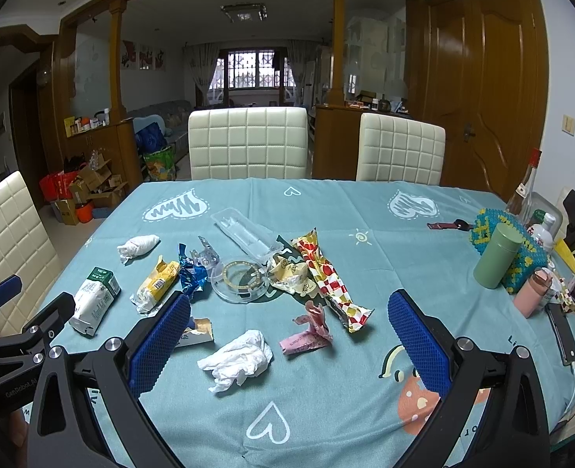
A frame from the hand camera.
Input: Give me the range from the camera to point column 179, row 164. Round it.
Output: Estimated at 304 centimetres.
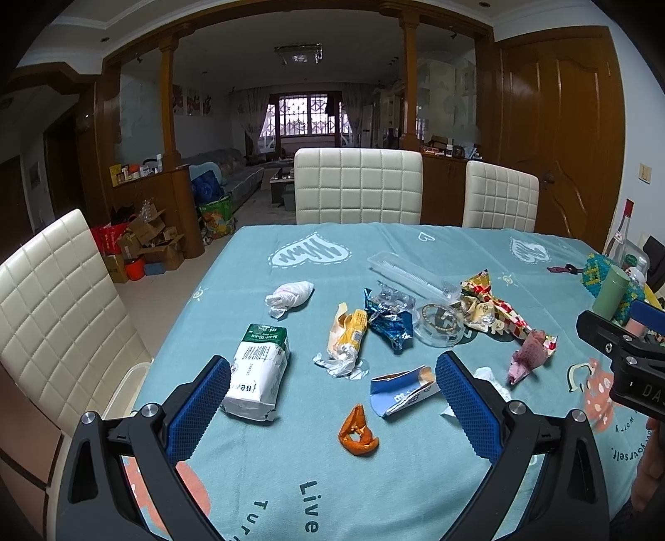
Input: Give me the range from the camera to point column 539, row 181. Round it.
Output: Estimated at 125 centimetres.
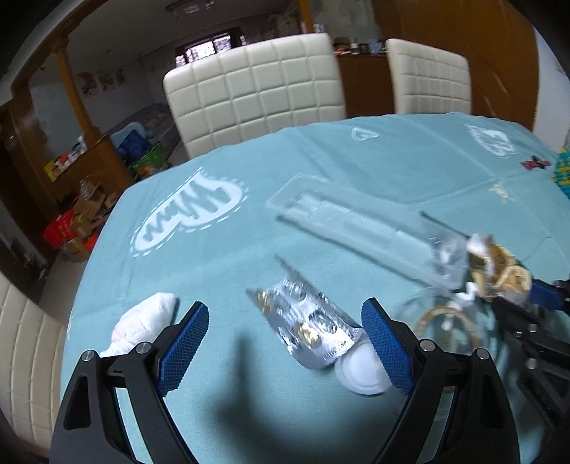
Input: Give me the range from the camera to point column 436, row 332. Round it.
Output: Estimated at 11 centimetres.
